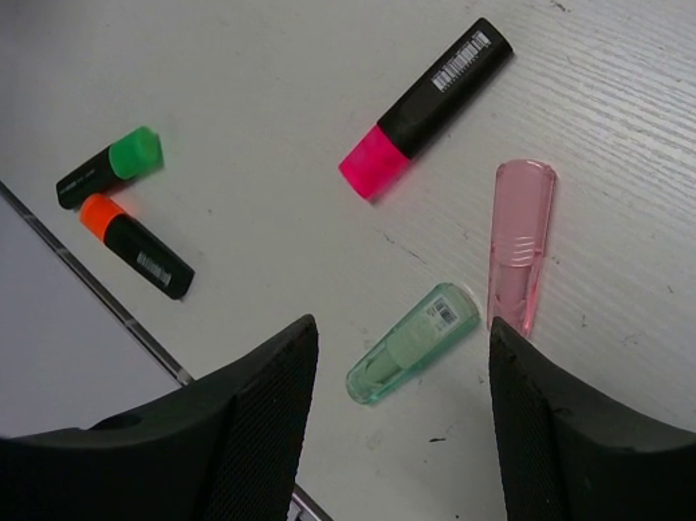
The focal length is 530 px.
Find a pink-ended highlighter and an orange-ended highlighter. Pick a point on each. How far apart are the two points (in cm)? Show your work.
Pink-ended highlighter: pixel (523, 181), depth: about 23.7 cm
Orange-ended highlighter: pixel (118, 229), depth: about 35.4 cm
Gap in the image plane: about 25.3 cm
Depth gap = 35.4 - 23.7 = 11.7 cm
Straight-line distance = sqrt(gap in the image plane^2 + depth gap^2) = sqrt(25.3^2 + 11.7^2) = 27.9 cm
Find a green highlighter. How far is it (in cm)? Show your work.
Position in the image: (133, 156)
Edges: (100, 153), (116, 185)
Size in pixels = sqrt((116 - 100)^2 + (185 - 153)^2) = 36 px
Real size: about 2.4 cm
Distance = focal length * real size / size in pixels = 530 * 2.4 / 36 = 35.3 cm
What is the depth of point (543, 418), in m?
0.081
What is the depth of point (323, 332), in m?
0.302
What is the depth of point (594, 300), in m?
0.238
